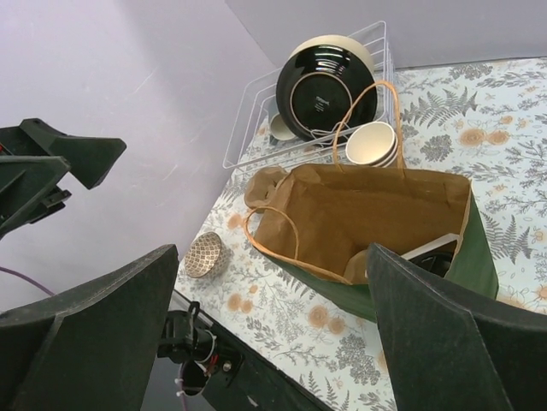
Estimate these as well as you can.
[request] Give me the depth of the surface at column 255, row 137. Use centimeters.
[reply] 101.3
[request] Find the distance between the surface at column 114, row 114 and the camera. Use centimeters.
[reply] 78.4
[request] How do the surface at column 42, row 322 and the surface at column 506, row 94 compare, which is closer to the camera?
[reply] surface at column 42, row 322
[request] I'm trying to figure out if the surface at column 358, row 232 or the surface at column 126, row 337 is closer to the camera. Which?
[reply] surface at column 126, row 337
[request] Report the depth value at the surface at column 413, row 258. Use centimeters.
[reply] 44.5
